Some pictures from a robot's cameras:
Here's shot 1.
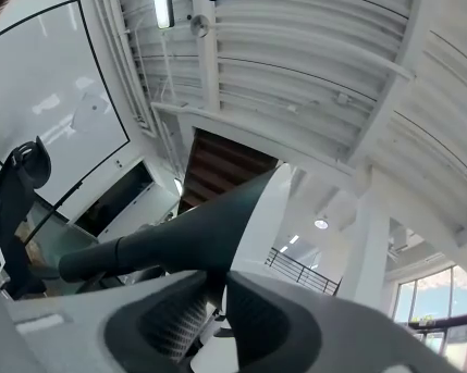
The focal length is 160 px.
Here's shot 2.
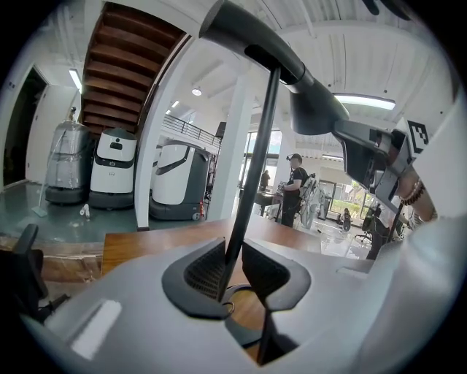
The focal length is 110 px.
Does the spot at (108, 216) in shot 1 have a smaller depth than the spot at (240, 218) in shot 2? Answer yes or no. No
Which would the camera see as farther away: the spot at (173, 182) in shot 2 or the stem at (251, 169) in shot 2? spot at (173, 182) in shot 2
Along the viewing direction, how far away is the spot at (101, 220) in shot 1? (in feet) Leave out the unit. 10
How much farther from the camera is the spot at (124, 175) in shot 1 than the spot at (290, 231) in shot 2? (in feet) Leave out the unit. 8
